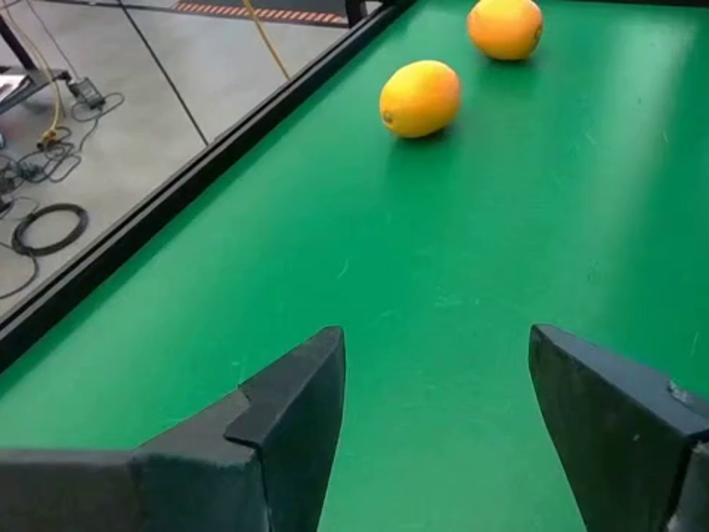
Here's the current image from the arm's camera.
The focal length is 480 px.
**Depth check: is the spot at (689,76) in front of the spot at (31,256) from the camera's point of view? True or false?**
True.

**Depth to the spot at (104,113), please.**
2.563 meters.

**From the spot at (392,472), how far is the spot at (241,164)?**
0.306 meters.

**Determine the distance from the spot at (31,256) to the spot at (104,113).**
1.037 meters.

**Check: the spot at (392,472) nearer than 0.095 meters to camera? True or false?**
False.

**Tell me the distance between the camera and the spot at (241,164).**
0.437 meters.

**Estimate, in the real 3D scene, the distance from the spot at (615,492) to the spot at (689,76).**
0.472 meters.

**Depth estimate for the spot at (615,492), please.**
0.070 meters.

